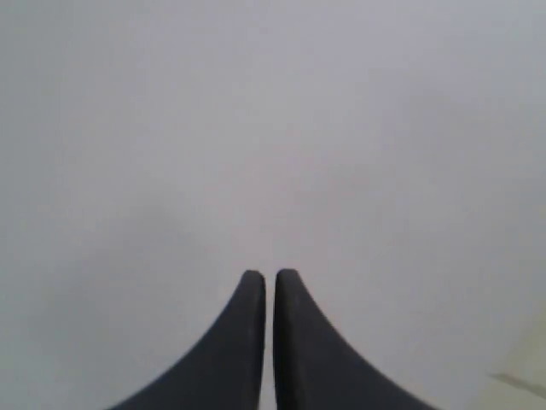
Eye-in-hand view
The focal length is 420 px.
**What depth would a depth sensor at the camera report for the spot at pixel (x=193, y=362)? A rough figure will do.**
roughly 7 centimetres

